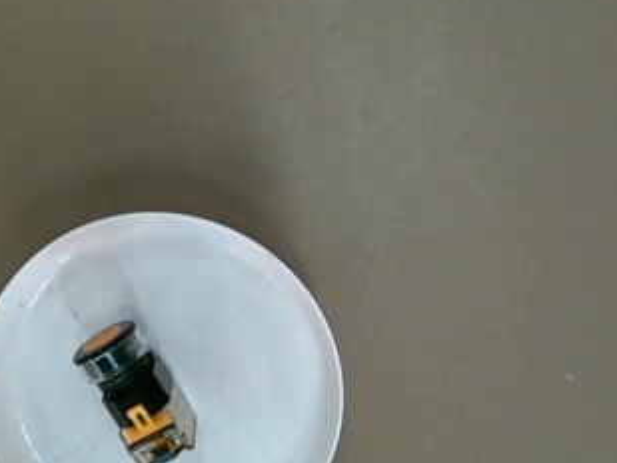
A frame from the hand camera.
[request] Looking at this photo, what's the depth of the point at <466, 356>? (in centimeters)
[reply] 40.3
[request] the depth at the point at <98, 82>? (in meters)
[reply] 0.382
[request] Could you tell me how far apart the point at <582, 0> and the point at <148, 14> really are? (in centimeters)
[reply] 21.2
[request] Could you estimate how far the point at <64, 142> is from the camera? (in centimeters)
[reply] 38.4
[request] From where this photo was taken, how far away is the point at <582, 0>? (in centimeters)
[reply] 38.6
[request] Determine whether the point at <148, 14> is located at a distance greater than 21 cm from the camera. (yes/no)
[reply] Yes.
